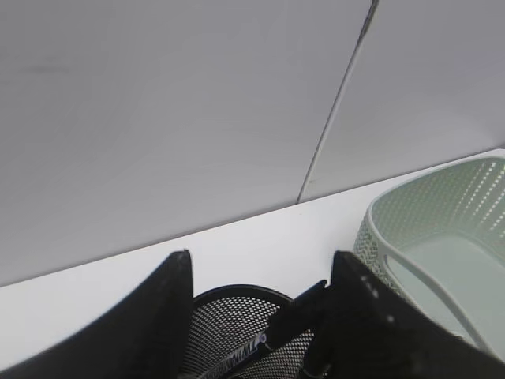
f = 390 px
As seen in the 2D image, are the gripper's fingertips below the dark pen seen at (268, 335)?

No.

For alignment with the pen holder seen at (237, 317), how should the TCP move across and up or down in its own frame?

The in-plane displacement from the gripper axis to the pen holder seen at (237, 317) amounts to 1.0 cm to the left and 6.1 cm down.

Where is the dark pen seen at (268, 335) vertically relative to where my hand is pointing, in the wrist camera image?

Offset is 6.3 cm down.

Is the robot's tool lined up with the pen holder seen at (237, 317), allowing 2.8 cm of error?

No.

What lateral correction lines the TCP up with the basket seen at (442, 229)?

Maybe 18.9 cm to the right.

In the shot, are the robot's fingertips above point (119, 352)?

Yes.

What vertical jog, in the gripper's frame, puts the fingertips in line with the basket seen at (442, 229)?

In gripper coordinates, the vertical correction needed to align with the basket seen at (442, 229) is 11.8 cm down.

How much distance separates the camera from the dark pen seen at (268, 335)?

The camera is 18.7 cm from the dark pen seen at (268, 335).

